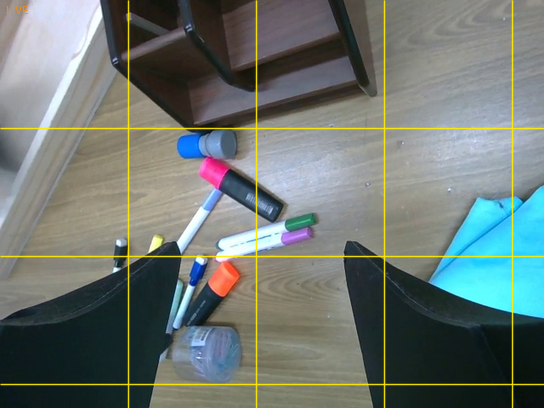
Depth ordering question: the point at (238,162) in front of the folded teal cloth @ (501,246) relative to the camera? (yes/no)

No.

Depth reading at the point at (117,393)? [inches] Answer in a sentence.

The z-distance from the camera to the point at (117,393) is 3.6 inches.

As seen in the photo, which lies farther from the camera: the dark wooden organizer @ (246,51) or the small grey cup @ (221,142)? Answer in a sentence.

Of the dark wooden organizer @ (246,51) and the small grey cup @ (221,142), the one sitting further away is the small grey cup.

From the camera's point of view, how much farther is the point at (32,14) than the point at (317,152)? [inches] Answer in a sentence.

Relative to the point at (317,152), the point at (32,14) is further back by 6.7 inches.

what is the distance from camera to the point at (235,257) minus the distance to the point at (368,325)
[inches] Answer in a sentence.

With the point at (368,325) set to zero depth, the point at (235,257) sits at 10.7 inches.

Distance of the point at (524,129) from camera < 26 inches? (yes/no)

Yes.

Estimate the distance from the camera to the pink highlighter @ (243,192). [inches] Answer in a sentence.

In camera coordinates, the pink highlighter @ (243,192) has a depth of 14.2 inches.

